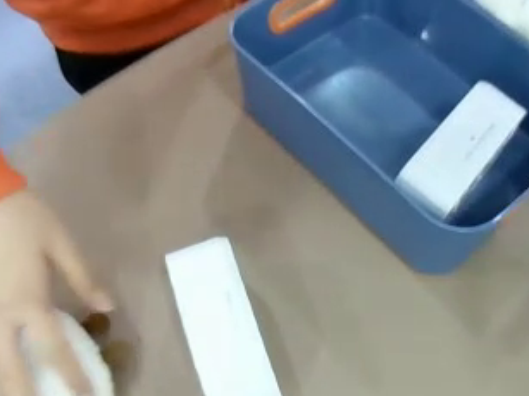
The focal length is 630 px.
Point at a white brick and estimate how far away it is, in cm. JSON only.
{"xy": [224, 338], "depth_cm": 40.9}
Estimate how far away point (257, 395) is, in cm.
39.7
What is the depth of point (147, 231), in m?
0.51
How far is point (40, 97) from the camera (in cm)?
165.5
